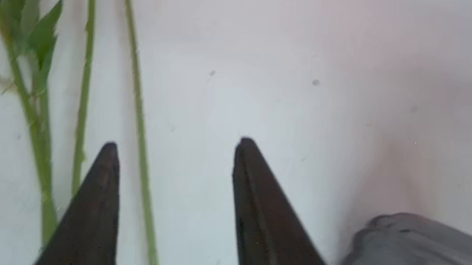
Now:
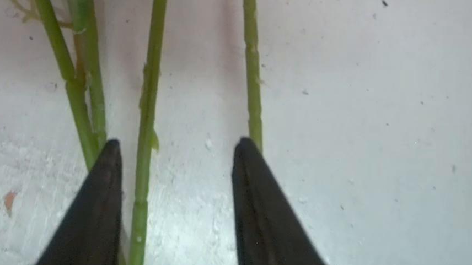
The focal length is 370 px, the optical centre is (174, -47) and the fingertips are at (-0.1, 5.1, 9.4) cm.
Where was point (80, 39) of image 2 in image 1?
[41, 100]
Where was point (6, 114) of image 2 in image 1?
out of view
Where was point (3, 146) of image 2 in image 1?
out of view
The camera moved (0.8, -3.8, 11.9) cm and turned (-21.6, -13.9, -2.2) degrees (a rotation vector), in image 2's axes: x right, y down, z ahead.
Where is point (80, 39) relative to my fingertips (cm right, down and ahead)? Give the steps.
In image 1: (41, 100)
Lens distortion: small, but non-square pixels can throw off triangulation
Estimated depth ≈ 13.4 cm
Right of the camera ≈ -3.4 cm
Down from the camera ≈ 2.9 cm
Offset = (right, down, depth) − fingertips = (-3.4, 2.9, 13.4) − (-0.1, 5.1, 9.4) = (-3.3, -2.2, 4.0) cm
If I closed now, would that point be between the fingertips? no
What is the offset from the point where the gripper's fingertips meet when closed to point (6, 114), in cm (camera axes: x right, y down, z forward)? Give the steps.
In image 1: out of view, so can't triangulate
Estimated depth ≈ 13.4 cm
Right of the camera ≈ -6.1 cm
Down from the camera ≈ 5.4 cm
Offset = (right, down, depth) − fingertips = (-6.1, 5.4, 13.4) − (-0.1, 5.1, 9.4) = (-6.0, 0.3, 4.0) cm
If I closed now, would that point be between the fingertips? no
